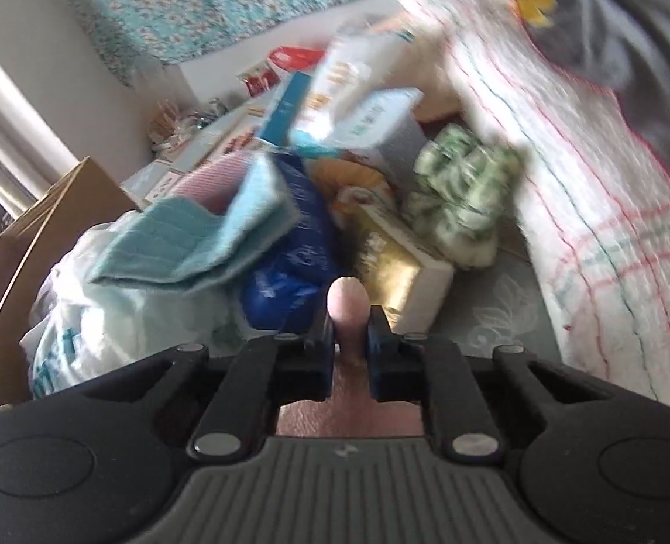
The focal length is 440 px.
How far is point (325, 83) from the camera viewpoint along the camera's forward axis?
325mm

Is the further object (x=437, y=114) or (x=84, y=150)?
(x=84, y=150)

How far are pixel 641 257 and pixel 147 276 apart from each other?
0.833 feet

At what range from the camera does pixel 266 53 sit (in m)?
1.777

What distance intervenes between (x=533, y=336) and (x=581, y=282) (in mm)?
49

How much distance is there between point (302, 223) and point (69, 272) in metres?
0.186

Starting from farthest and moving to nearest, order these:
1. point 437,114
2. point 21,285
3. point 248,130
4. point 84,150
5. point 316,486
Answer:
point 84,150 → point 248,130 → point 21,285 → point 437,114 → point 316,486

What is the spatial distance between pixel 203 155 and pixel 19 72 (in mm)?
1379

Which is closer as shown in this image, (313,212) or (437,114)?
(313,212)

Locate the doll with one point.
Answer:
(349,309)

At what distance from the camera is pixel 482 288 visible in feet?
0.749

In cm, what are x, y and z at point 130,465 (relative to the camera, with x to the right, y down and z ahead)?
(-2.9, 2.8, 5.4)

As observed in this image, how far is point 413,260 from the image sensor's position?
0.214 m

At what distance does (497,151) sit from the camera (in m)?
0.211

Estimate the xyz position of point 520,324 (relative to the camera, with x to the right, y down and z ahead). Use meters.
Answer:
(0.092, 0.028, 0.205)

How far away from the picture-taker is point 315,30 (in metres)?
1.683

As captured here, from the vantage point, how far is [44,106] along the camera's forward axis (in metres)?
1.376

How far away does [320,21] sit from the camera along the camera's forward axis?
1.650 metres
